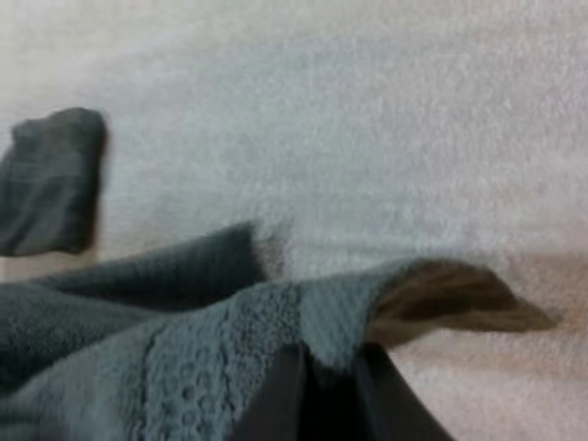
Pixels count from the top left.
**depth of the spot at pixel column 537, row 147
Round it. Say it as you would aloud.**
fifteen inches

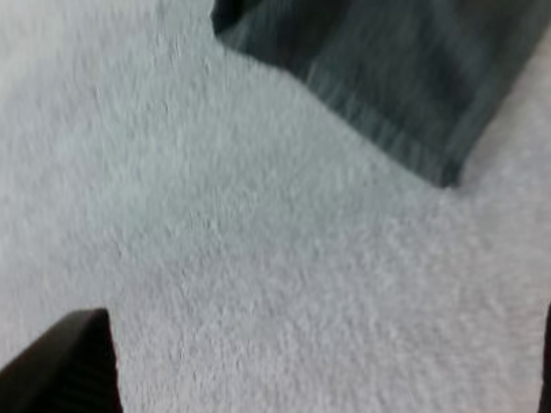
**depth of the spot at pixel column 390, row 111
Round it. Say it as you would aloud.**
thirteen inches

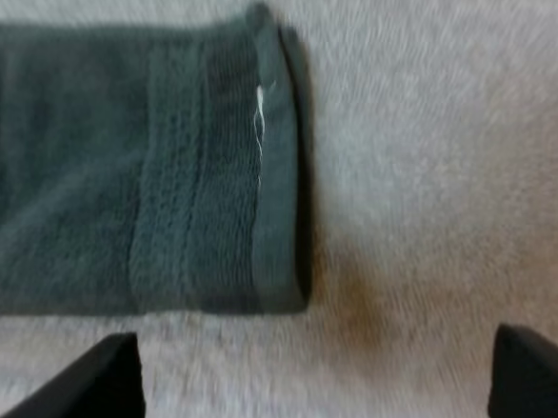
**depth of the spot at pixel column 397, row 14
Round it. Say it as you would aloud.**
ten inches

